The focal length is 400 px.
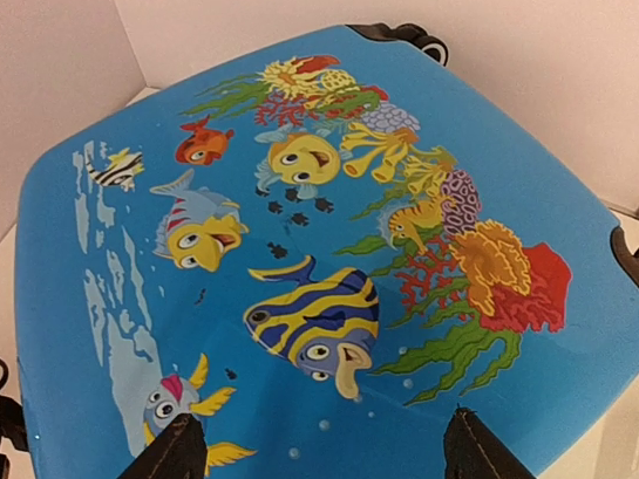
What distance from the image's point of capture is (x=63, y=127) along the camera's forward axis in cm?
60.6

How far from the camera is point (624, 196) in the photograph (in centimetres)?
47.4

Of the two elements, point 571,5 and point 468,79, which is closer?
point 571,5

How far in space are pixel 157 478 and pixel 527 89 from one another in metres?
0.528

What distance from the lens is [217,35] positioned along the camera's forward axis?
0.576 m

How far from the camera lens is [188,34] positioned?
597 mm

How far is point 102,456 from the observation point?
0.150 metres

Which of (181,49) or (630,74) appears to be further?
(181,49)

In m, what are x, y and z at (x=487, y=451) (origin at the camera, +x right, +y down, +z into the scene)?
(0.035, 0.044, 0.071)

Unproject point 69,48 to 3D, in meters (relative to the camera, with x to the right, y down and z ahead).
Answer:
(-0.438, -0.330, 0.557)

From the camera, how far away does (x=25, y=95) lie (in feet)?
1.679

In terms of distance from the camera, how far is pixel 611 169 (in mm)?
456

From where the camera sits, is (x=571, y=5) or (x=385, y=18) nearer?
(x=571, y=5)

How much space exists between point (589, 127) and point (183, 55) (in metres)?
0.657

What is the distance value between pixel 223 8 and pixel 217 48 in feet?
0.266

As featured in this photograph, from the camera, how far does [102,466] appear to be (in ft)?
0.483

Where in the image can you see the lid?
[346, 149]

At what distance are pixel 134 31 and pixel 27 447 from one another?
2.285ft
